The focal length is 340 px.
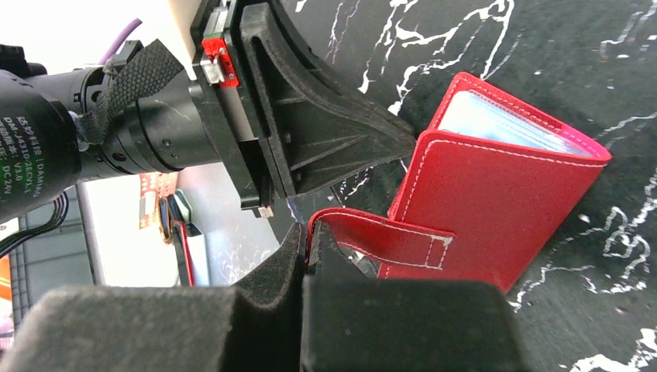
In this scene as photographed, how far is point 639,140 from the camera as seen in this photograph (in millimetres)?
127

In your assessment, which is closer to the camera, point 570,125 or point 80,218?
point 570,125

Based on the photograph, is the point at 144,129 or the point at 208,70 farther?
the point at 144,129

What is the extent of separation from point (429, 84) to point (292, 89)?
0.294 ft

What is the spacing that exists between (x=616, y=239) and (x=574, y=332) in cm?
4.9

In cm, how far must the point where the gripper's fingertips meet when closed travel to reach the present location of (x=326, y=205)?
15.1

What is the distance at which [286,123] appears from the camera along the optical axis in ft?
0.554

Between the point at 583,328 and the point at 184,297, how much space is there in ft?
0.605

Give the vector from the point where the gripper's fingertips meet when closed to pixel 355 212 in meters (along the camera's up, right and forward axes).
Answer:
(0.008, 0.019, -0.008)

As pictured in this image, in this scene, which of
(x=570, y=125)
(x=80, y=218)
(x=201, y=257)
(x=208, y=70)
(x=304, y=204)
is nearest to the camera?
(x=208, y=70)

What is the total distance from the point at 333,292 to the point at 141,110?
0.504ft

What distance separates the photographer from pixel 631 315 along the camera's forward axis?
137 mm

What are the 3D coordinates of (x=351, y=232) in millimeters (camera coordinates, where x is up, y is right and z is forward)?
(-19, 10, 145)

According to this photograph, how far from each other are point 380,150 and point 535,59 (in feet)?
0.284

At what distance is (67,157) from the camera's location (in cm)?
13.3

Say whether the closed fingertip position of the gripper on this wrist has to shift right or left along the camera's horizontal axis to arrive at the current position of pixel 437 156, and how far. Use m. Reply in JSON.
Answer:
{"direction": "right", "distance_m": 0.048}

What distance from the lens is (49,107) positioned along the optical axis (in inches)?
5.09

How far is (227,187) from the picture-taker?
485 millimetres

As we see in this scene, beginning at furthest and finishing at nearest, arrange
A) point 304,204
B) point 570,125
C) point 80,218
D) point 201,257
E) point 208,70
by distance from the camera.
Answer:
point 80,218 > point 201,257 > point 304,204 > point 570,125 > point 208,70

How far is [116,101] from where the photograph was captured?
147mm

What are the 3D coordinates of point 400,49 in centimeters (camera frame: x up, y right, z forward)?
(8.7, 4.5, 20.9)

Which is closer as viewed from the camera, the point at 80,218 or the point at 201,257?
the point at 201,257

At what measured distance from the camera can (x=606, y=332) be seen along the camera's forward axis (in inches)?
5.70

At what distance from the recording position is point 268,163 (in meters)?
0.171

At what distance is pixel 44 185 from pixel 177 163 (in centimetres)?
5.9

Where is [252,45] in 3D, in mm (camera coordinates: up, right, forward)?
(54, -29, 126)

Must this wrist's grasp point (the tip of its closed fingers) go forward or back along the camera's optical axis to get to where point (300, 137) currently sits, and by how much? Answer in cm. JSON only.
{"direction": "forward", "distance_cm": 2.8}
